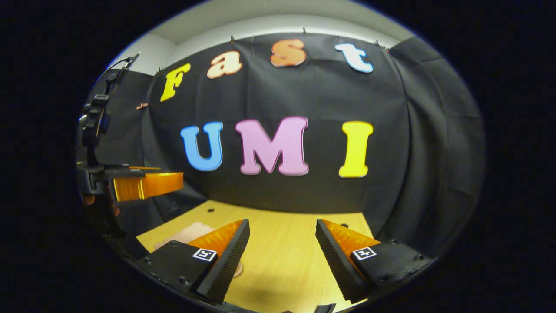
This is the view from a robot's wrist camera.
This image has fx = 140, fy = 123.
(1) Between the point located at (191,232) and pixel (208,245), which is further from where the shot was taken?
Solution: Ranking pixel (208,245) and the point located at (191,232) by depth, the farther comes out as the point located at (191,232).
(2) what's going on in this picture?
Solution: a fisheye view past two black and orange gripper fingers shows a light wooden table and a black cloth backdrop with colorful letters spelling "fast umi".
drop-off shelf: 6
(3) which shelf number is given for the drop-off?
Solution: shelf 6
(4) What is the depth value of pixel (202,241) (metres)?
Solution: In camera coordinates, pixel (202,241) has a depth of 0.083 metres.
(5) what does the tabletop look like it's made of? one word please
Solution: wood
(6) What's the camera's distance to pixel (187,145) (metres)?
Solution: Seen from the camera, pixel (187,145) lies at a depth of 0.740 metres.
